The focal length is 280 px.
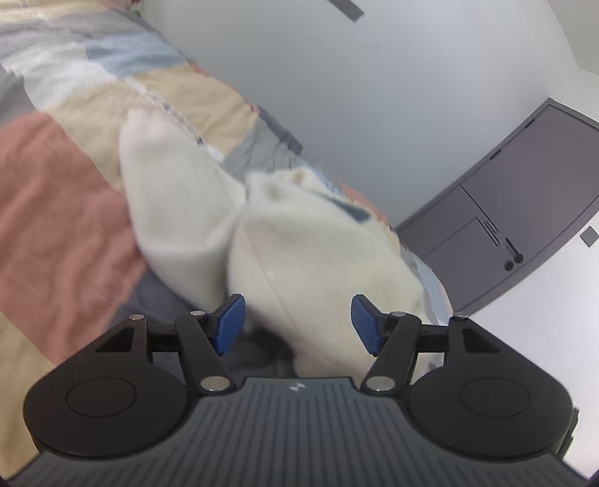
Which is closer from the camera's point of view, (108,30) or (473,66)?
(108,30)

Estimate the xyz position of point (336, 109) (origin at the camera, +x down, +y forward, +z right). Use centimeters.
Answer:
(-73.3, 152.8, 21.6)

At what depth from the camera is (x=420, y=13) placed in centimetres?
111.7

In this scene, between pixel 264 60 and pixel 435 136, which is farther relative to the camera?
pixel 435 136

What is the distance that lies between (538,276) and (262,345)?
4.477 feet

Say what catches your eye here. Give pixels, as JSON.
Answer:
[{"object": "bed", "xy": [56, 210]}]

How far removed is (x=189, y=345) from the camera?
0.076m

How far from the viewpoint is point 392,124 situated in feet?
5.116

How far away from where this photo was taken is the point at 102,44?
0.361 meters

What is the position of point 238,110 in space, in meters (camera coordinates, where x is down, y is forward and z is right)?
(-0.280, 0.581, -0.139)

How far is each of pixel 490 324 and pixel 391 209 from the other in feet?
3.579

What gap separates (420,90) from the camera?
1412 millimetres

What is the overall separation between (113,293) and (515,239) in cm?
162.9

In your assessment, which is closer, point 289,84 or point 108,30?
point 108,30

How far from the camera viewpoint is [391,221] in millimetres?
2003

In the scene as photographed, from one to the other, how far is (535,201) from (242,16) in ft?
6.338

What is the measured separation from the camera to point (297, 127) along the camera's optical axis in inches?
63.21

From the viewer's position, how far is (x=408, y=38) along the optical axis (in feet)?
4.021
